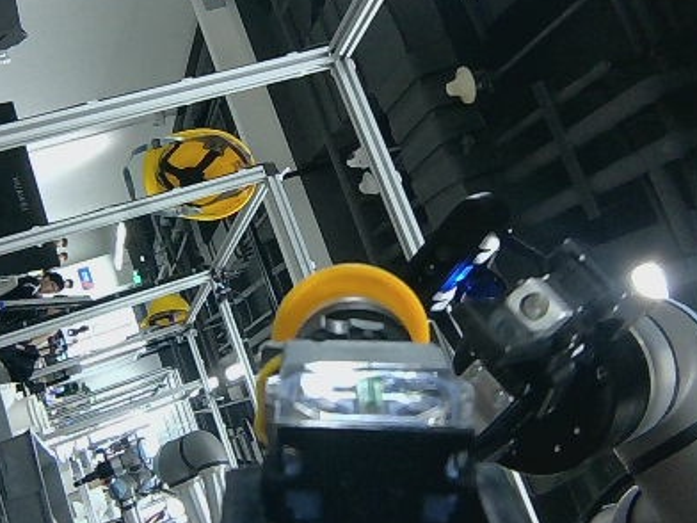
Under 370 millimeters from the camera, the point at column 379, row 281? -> Yes.
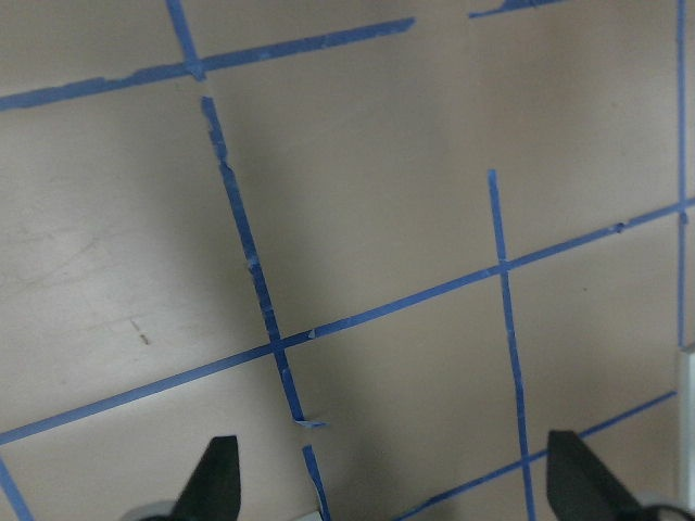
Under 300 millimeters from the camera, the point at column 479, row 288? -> No.
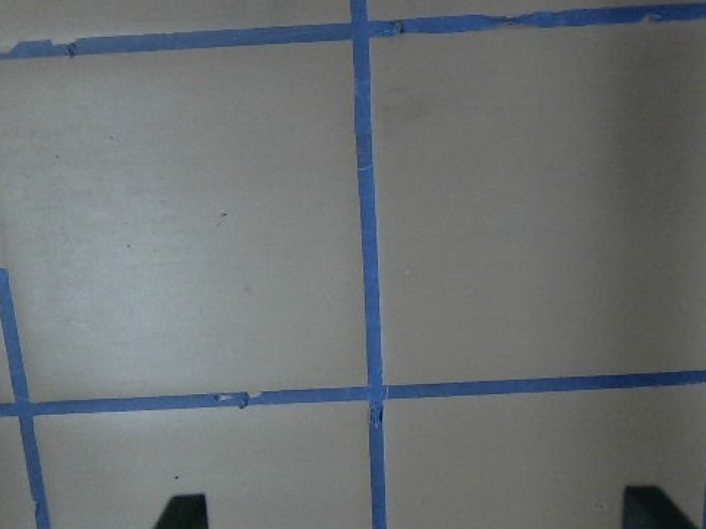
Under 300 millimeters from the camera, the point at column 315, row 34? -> No.
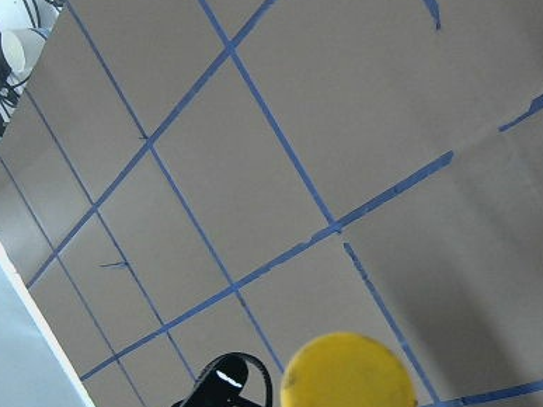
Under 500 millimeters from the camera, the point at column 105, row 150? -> No.
